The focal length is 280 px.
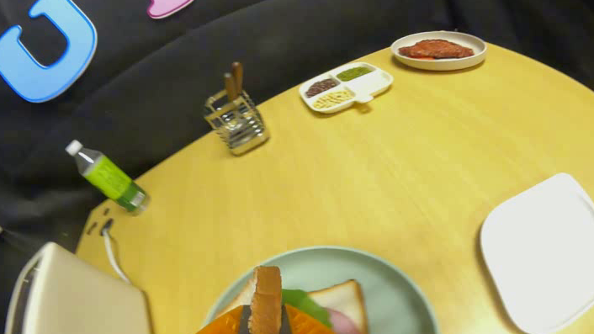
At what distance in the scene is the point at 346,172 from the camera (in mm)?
346

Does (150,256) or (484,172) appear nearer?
(484,172)

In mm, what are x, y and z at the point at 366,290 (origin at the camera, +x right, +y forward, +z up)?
(62, 207, -117)

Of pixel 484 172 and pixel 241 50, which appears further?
pixel 241 50

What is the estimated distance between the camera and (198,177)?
49.2cm

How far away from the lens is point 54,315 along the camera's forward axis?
0.13 meters

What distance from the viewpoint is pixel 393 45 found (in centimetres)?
53.4

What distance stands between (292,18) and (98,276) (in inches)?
25.76

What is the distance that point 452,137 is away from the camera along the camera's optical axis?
316mm

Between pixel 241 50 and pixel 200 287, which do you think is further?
pixel 241 50

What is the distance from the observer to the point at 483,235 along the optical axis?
0.20 metres

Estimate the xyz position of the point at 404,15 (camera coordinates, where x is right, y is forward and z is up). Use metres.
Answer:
(0.300, 0.602, 0.483)

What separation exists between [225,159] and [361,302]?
15.01 inches

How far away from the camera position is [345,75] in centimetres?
52.1

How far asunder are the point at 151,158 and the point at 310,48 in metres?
0.51

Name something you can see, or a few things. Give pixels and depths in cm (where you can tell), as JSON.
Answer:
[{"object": "pale green plate", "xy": [403, 292], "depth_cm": 19.2}, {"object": "green bottle", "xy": [108, 178], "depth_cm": 44.4}, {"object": "white tray", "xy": [548, 251]}, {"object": "white toaster", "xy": [75, 326], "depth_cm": 14.6}]

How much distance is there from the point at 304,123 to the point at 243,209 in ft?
0.67

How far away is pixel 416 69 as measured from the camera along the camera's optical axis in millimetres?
483
